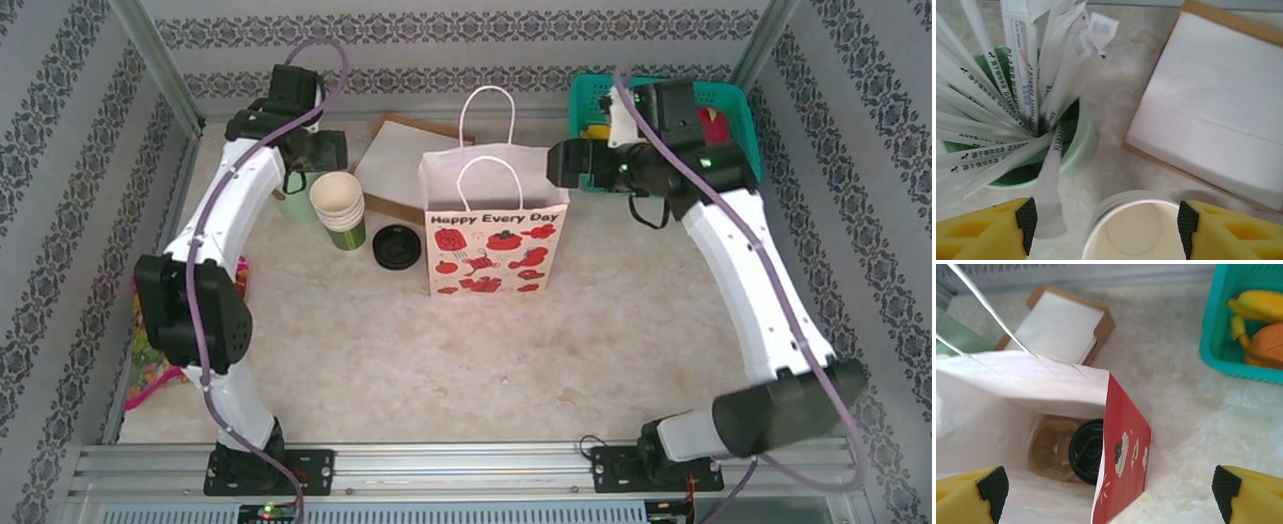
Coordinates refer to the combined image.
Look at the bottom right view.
The horizontal offset in the image from the tool tip to the brown carrier near column 1049, row 449 is 0.116 metres to the left.
From the viewpoint of this photo, the brown carrier near column 1049, row 449 is 0.418 metres away.
The horizontal offset in the image from the tool tip to the open paper bag near column 1123, row 443 is 0.012 metres to the right.
